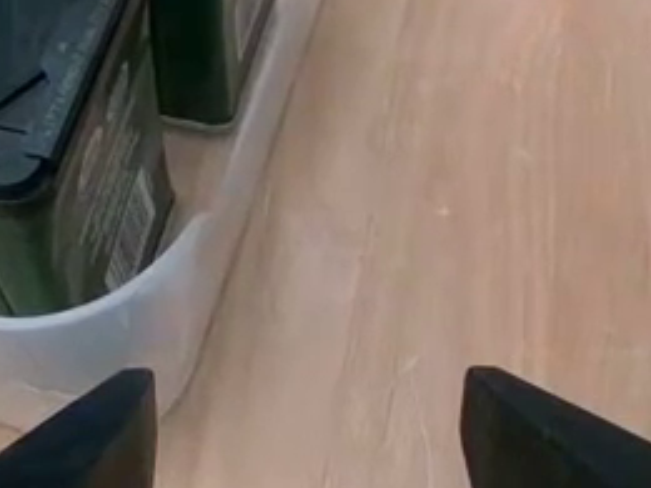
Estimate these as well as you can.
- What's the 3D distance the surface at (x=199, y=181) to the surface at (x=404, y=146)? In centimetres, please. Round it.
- Around 6 cm.
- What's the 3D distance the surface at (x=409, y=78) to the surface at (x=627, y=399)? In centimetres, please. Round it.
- Around 10 cm.
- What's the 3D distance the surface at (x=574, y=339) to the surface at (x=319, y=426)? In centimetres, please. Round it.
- Around 7 cm.
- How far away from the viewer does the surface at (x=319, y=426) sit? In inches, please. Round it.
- The camera is 7 in from the surface at (x=319, y=426).
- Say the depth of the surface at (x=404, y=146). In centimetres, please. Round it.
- 22 cm from the camera.
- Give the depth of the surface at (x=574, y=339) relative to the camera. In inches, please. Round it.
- I'd estimate 8 in.
